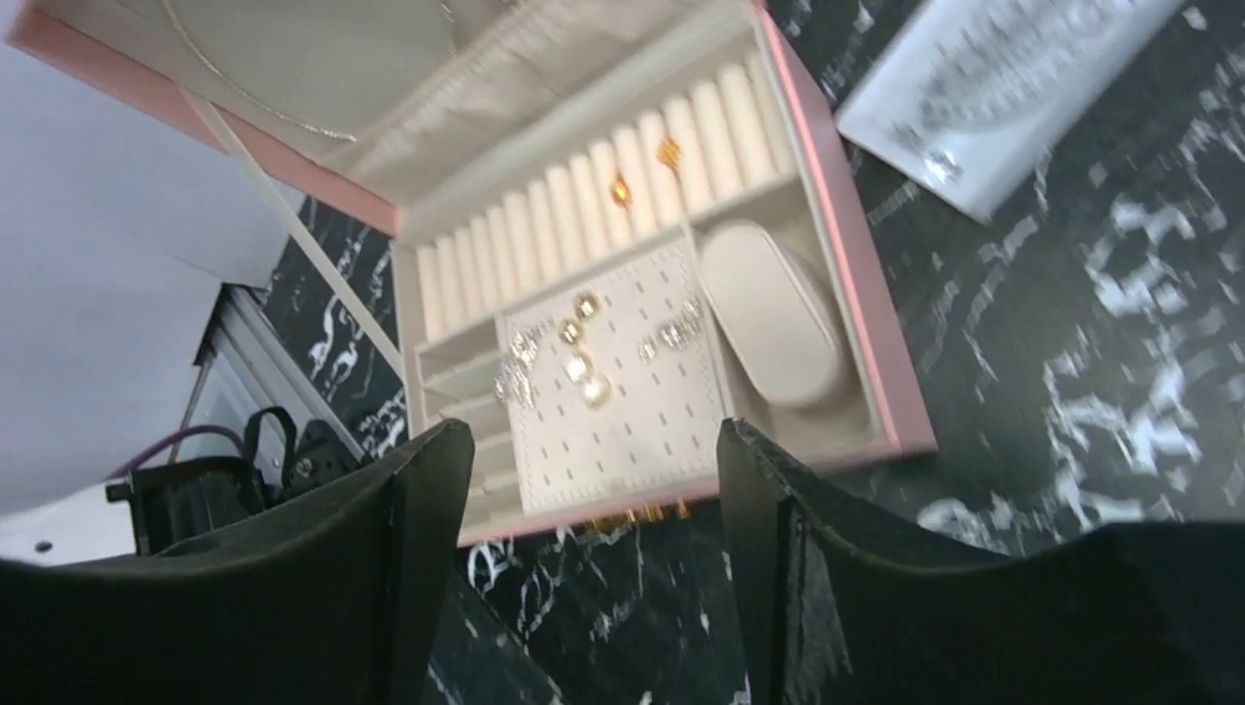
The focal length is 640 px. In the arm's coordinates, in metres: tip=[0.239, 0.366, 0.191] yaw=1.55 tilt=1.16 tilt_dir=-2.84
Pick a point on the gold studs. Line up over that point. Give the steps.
Gold studs: pixel (586, 306)
Spot straight below the gripper: (829, 453)
Offset right in the picture ~ -0.077 m
Offset up in the picture ~ 0.064 m
Picture right, in the arm's axes = (cos(yaw), sin(yaw)) = (cos(1.55), sin(1.55)) = (0.021, 1.000)
Picture up, in the arm's axes = (-sin(yaw), cos(yaw)) = (-1.000, 0.021)
Move = offset right * picture right + offset up * picture up = -0.077 * (0.021, 1.000) + 0.064 * (-1.000, 0.021) = (-0.066, -0.076) m
New position = tip + move = (0.239, 0.366) + (-0.066, -0.076) = (0.173, 0.290) m
Length of the move = sqrt((-0.066)**2 + (-0.076)**2) = 0.101 m
Lined up to begin with (within 0.02 m)? 0.101 >= 0.02, so no
